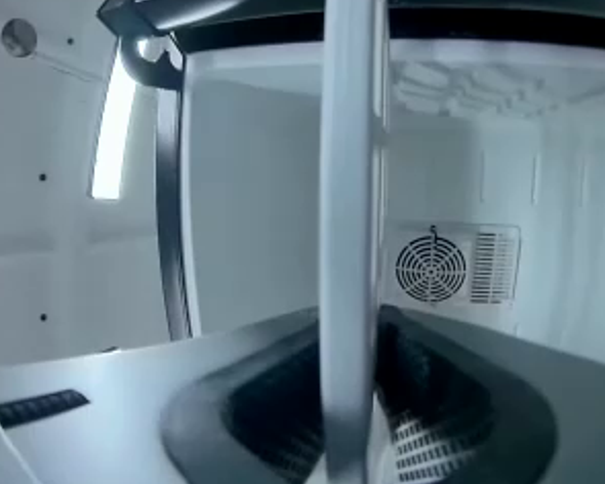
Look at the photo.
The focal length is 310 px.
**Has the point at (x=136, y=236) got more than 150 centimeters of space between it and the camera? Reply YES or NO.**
YES

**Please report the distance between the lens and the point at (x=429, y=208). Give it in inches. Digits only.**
12.3

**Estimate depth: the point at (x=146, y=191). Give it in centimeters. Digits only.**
307.8

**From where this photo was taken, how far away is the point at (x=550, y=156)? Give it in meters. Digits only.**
0.239

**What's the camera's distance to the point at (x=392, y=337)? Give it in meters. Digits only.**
0.094

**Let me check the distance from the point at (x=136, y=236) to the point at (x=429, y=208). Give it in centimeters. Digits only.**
328.8

